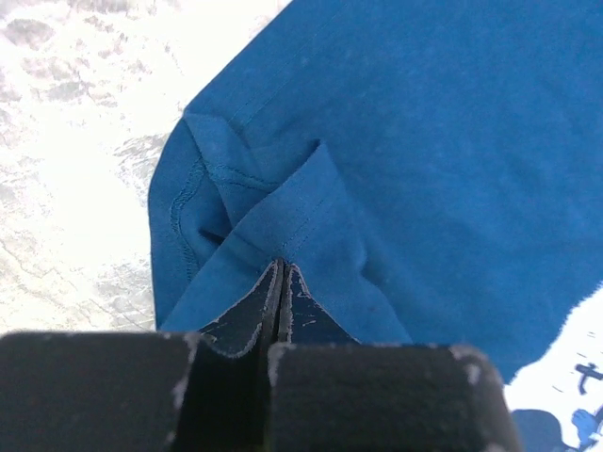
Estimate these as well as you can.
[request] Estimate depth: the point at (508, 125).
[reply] Roughly 214 mm.
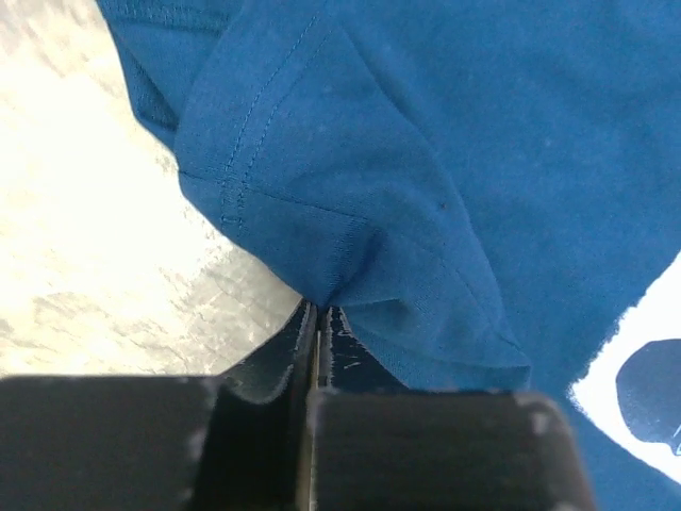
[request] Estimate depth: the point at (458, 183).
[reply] Roughly 164 mm.
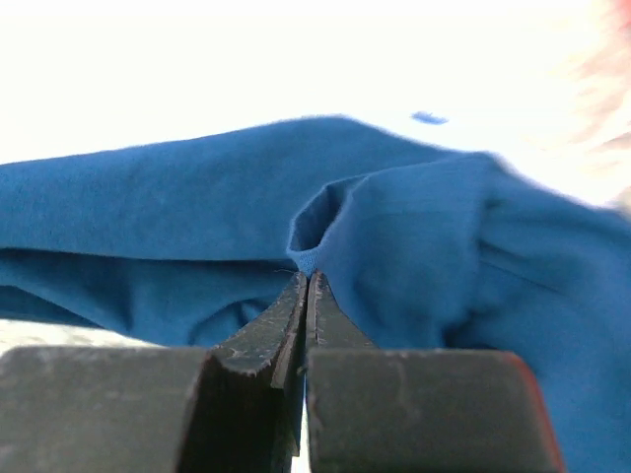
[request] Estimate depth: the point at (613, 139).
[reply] Roughly 239 mm.
